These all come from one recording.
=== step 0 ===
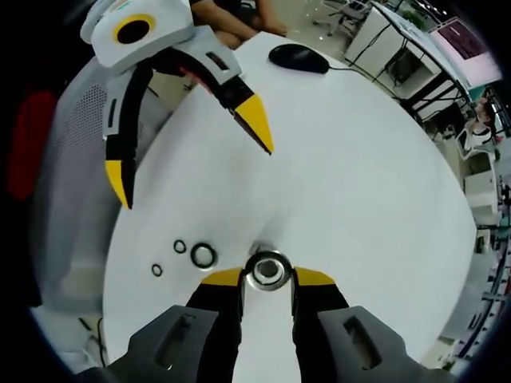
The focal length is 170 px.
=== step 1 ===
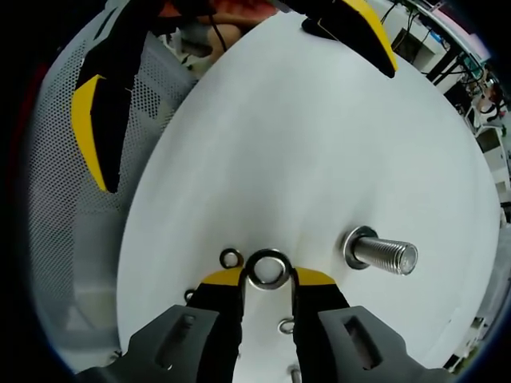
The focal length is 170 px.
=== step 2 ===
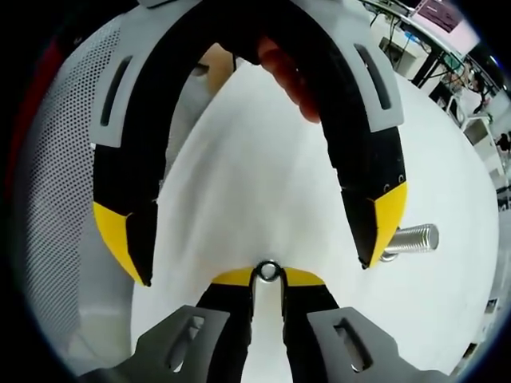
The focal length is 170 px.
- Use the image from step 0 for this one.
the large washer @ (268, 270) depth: 5.0 inches
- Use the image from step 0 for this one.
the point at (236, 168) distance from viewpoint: 8.1 inches
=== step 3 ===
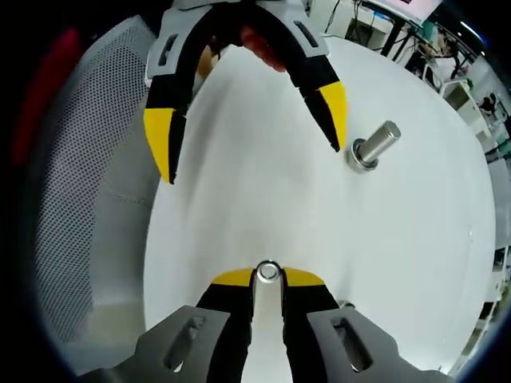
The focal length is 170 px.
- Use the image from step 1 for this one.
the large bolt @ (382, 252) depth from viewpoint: 3.1 inches
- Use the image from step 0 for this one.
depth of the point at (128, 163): 4.6 inches
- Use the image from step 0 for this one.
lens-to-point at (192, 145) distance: 8.1 inches
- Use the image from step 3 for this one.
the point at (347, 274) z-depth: 5.4 inches
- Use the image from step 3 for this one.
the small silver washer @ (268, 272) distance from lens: 5.0 inches
